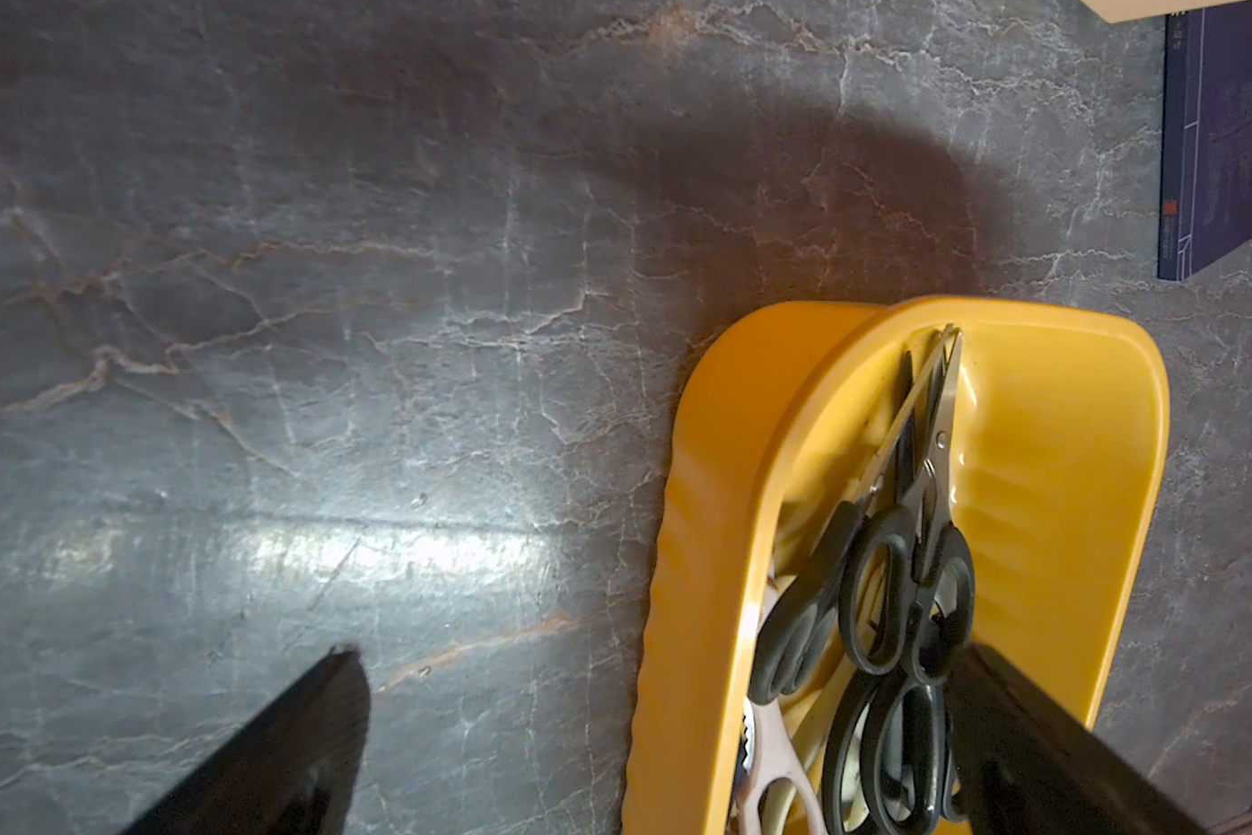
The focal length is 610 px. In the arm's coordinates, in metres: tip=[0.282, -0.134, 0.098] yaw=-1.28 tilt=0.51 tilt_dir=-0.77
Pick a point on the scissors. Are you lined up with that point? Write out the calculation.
Scissors: at (798, 629)
Going straight down, the gripper lands at: (521, 459)
Error right in the image ≈ 0.081 m
Error up in the image ≈ -0.061 m
Image right, in the arm's axes = (cos(yaw), sin(yaw)) = (cos(-1.28), sin(-1.28)) = (0.287, -0.958)
Image up, in the arm's axes = (-sin(yaw), cos(yaw)) = (0.958, 0.287)
Move = error right × image right + error up × image up = 0.081 × (0.287, -0.958) + (-0.061) × (0.958, 0.287) = (-0.035, -0.095) m
Target = tip + move = (0.282, -0.134) + (-0.035, -0.095) = (0.247, -0.229) m
Distance to move = √((-0.035)² + (-0.095)²) = 0.101 m
Lined up (within 0.02 m)? 0.101 ≥ 0.02, so no
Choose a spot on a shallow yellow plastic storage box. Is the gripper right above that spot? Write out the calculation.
Shallow yellow plastic storage box: at (1061, 398)
Going straight down, the gripper lands at: (521, 459)
Error right in the image ≈ 0.182 m
Error up in the image ≈ 0.002 m
Image right, in the arm's axes = (cos(yaw), sin(yaw)) = (cos(-1.28), sin(-1.28)) = (0.287, -0.958)
Image up, in the arm's axes = (-sin(yaw), cos(yaw)) = (0.958, 0.287)
Move = error right × image right + error up × image up = 0.182 × (0.287, -0.958) + 0.002 × (0.958, 0.287) = (0.054, -0.174) m
Target = tip + move = (0.282, -0.134) + (0.054, -0.174) = (0.336, -0.308) m
Distance to move = √(0.054² + (-0.174)²) = 0.182 m
Lined up (within 0.02 m)? 0.182 ≥ 0.02, so no
